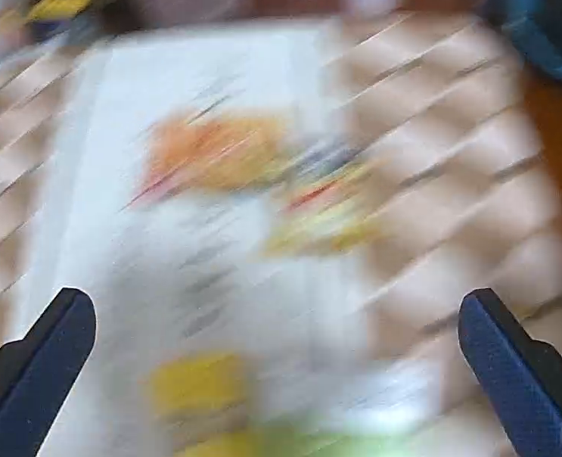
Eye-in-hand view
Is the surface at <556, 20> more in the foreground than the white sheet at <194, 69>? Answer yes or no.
no

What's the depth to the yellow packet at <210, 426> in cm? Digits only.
28.4

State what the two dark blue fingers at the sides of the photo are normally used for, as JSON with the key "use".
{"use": "gripping and picking up objects"}

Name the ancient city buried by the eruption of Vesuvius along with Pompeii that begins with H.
Herculaneum

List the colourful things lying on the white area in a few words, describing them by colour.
An orange item, a red-and-yellow item, yellow items

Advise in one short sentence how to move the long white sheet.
Clear off whatever is resting on it first, then lift it gently by its edges.

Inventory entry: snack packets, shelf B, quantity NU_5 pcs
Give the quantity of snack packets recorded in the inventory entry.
NU_5 pcs

